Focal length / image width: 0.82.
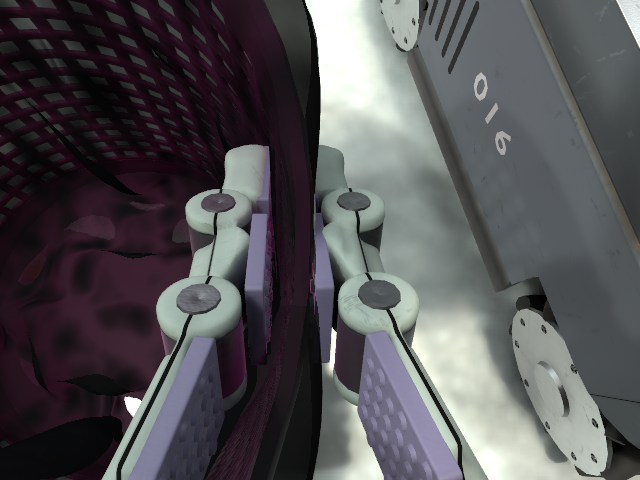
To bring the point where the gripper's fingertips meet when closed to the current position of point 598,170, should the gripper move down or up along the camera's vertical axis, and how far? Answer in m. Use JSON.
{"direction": "up", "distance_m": 0.020}

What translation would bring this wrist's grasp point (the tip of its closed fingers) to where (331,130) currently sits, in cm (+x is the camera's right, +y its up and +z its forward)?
(1.9, 8.7, 31.7)

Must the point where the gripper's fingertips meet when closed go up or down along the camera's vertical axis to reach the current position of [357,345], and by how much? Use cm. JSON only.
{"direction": "down", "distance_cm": 2.6}

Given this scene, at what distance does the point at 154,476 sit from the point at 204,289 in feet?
0.114

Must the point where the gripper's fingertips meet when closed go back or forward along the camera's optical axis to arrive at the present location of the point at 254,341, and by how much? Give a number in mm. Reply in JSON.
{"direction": "back", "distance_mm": 33}

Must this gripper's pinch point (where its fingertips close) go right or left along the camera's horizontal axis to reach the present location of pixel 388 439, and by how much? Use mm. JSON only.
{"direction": "right", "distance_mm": 20}

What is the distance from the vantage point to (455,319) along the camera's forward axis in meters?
0.422

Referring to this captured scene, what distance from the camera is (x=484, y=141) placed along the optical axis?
31.1 cm

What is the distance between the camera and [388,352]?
87mm

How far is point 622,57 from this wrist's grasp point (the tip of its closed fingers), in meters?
0.147

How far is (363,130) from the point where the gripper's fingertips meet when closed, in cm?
33.2

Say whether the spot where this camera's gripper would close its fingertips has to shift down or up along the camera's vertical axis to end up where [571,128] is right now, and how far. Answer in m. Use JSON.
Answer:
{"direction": "up", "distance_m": 0.039}

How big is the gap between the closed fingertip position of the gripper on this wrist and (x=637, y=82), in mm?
146

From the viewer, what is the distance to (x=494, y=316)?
422 millimetres

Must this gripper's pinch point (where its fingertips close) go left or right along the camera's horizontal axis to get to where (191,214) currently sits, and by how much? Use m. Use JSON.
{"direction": "left", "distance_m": 0.019}

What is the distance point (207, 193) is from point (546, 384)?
30.6 cm

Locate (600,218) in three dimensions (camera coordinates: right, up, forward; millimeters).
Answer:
(116, 9, 219)

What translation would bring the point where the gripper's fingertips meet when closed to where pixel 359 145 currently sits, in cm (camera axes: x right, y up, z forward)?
(4.3, 7.4, 31.4)

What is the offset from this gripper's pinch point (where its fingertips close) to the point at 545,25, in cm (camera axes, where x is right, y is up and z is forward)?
(9.9, 7.9, 7.2)

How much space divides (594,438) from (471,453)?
0.927 ft
